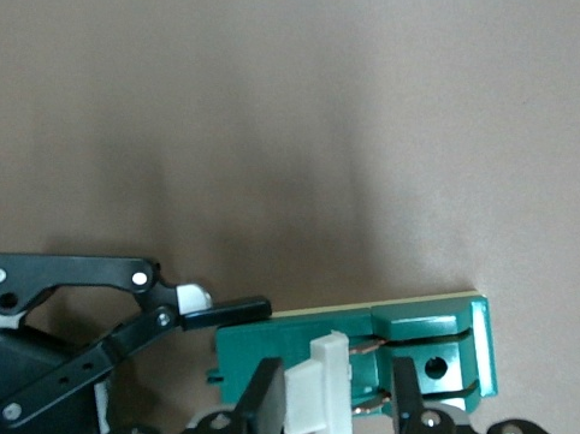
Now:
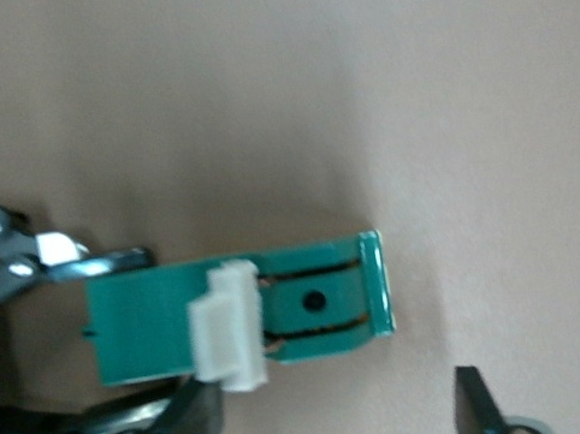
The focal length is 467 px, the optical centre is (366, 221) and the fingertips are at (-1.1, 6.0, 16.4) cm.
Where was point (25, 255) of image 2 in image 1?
[165, 305]
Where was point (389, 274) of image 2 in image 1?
[494, 338]
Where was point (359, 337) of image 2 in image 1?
[473, 404]
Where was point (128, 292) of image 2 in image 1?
[253, 343]
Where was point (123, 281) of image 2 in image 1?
[249, 332]
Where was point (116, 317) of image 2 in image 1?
[241, 366]
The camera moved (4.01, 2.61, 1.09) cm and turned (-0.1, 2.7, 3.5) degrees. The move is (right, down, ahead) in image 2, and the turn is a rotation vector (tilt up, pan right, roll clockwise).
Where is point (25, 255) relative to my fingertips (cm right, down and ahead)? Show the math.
Same point in image 1: (165, 305)
Lens distortion: small
Without the rotation = (165, 305) rotated by (0.1, -2.7, -3.5) degrees = (144, 319)
Shift in x = 144 − 25 = 119 px
Pixels from centre = 144 − 366 = -222 px
Depth = (focal length × move right − pixels from centre × move ahead) ÷ shift = (467 × 4.01 − (-222) × 1.09) ÷ 119 = (1872.67 − (-241.98)) ÷ 119 = 2114.65 ÷ 119 = 17.8 cm
Right of the camera ≈ -13.2 cm
Down from the camera ≈ 1.3 cm
Offset = (right, down, depth) − fingertips = (-13.2, 1.3, 17.8) − (-1.1, 6.0, 16.4) = (-12.1, -4.7, 1.4) cm
If I closed now, would that point be between the fingertips? no
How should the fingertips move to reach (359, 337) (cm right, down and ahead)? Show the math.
Same point in image 1: (473, 404)
Lens distortion: small
Without the rotation = (473, 404) rotated by (0.1, -2.7, -3.5) degrees = (461, 395)
Shift in x = 461 − 359 = 102 px
Pixels from centre = 461 − 366 = 95 px
Depth = (focal length × move right − pixels from centre × move ahead) ÷ shift = (467 × 4.01 − 95 × 1.09) ÷ 102 = (1872.67 − 103.55) ÷ 102 = 1769.12 ÷ 102 = 17.3 cm
Right of the camera = (x − centre x) × depth ÷ focal length = (359 − 366) × 17.3 ÷ 467 = -0.3 cm
Down from the camera = (y − centre y) × depth ÷ focal length = (337 − 221) × 17.3 ÷ 467 = 4.3 cm
Offset = (right, down, depth) − fingertips = (-0.3, 4.3, 17.3) − (-1.1, 6.0, 16.4) = (0.8, -1.7, 0.9) cm
If I closed now, would that point be between the fingertips? maybe
